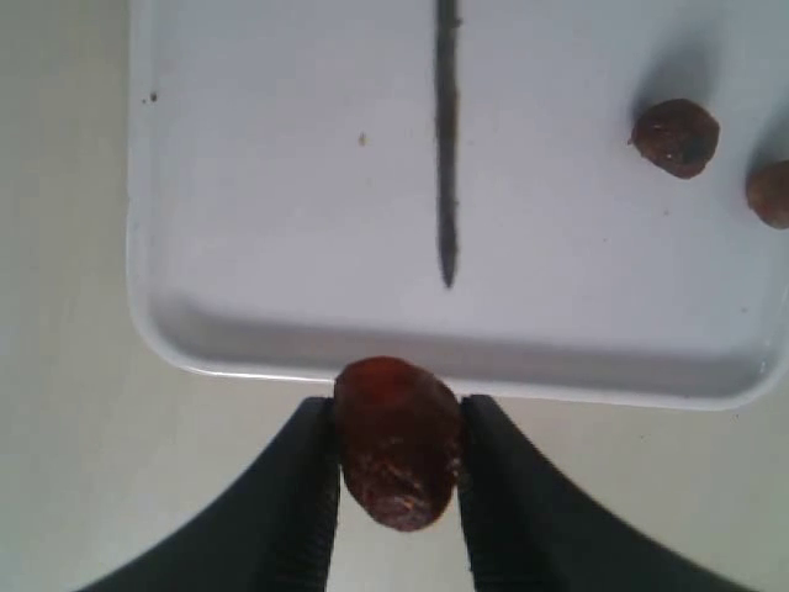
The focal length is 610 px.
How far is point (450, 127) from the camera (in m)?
0.216
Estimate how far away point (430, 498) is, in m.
0.103
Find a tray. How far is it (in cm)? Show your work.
Location: (618, 283)
Endpoints: (130, 204), (745, 204)
Span in the image = 745 − 130 = 615 px
True span ≈ 22.8 cm
Distance = focal length × true span ÷ span in the image = 610 × 22.8 ÷ 615 = 22.6 cm
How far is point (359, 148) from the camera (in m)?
0.215
